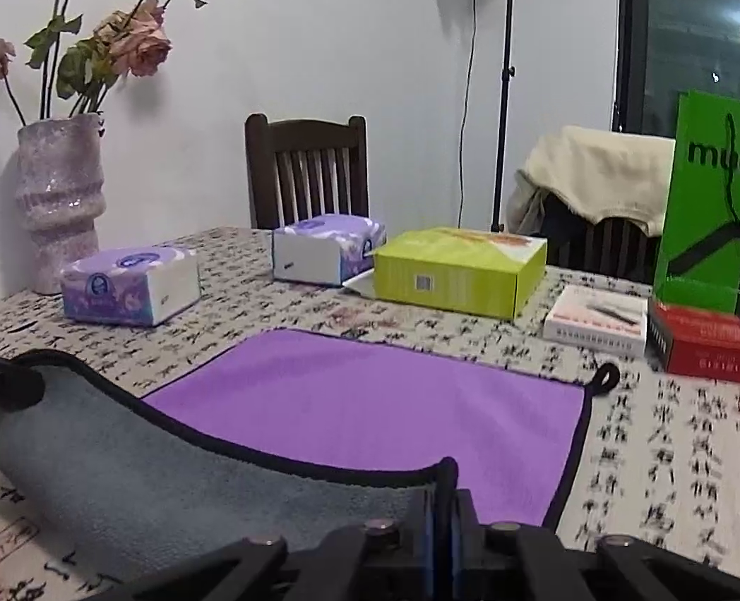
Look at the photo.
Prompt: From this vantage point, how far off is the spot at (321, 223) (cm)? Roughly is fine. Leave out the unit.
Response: 65

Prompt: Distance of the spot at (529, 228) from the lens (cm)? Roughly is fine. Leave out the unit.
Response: 142

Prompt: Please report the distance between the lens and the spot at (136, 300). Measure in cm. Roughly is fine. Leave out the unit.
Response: 49

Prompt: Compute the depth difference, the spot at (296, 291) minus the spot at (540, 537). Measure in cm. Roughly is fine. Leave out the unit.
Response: 53

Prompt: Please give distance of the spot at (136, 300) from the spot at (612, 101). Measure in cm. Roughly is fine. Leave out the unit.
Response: 186

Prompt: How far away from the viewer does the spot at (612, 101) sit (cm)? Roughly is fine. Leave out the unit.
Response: 175

